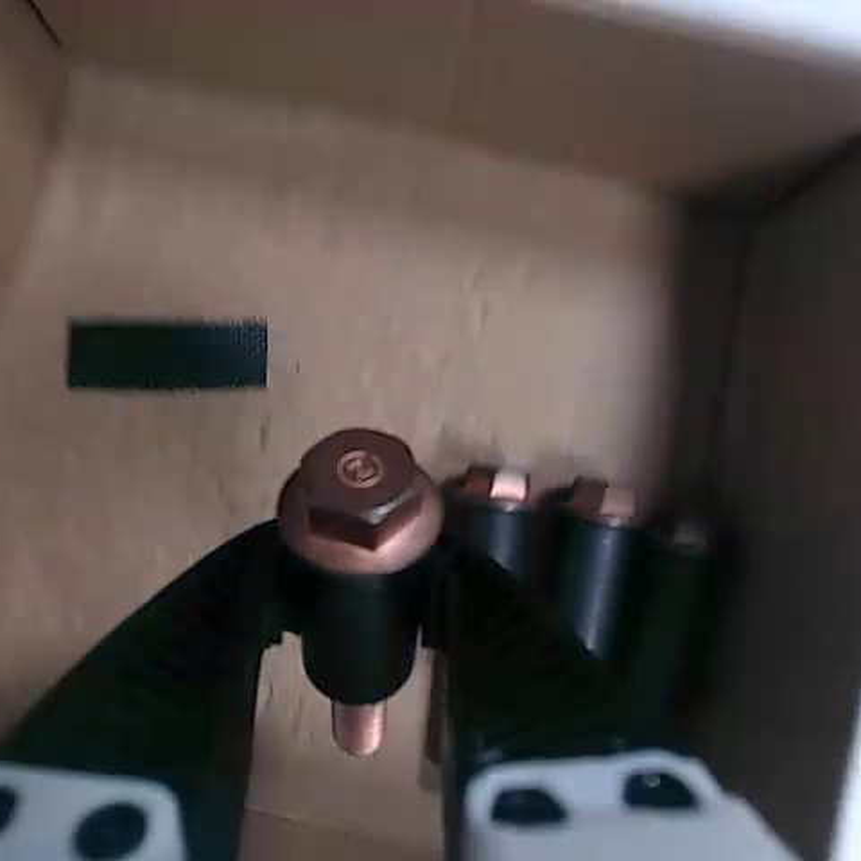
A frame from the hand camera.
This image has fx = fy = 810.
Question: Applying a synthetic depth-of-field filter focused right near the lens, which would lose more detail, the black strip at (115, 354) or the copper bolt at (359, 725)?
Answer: the black strip

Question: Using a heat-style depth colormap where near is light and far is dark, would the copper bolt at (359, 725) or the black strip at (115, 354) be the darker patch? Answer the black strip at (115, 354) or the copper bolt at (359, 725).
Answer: the black strip

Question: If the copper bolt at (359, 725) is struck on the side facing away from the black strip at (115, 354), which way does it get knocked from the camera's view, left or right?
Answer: left

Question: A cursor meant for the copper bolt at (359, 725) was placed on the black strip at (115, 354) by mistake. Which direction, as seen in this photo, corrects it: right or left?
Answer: right

